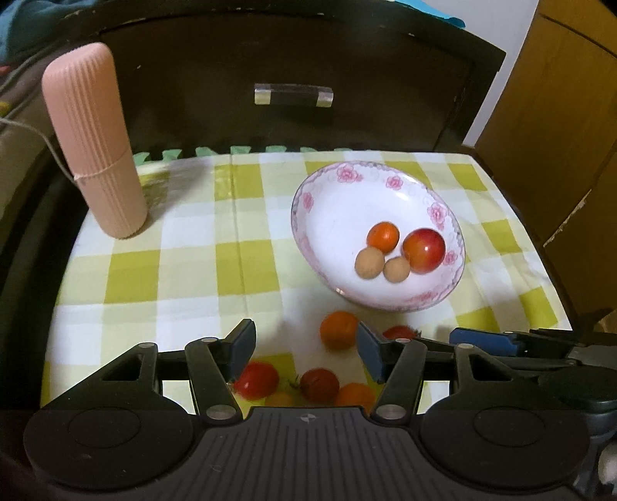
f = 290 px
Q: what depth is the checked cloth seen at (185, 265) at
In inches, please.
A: 9.9
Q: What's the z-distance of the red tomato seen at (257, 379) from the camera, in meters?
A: 0.186
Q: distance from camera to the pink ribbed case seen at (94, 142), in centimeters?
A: 15.5
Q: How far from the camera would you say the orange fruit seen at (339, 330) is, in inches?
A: 8.6
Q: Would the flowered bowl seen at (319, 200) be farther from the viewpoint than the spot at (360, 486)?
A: Yes.
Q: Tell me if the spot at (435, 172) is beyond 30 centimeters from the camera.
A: Yes.
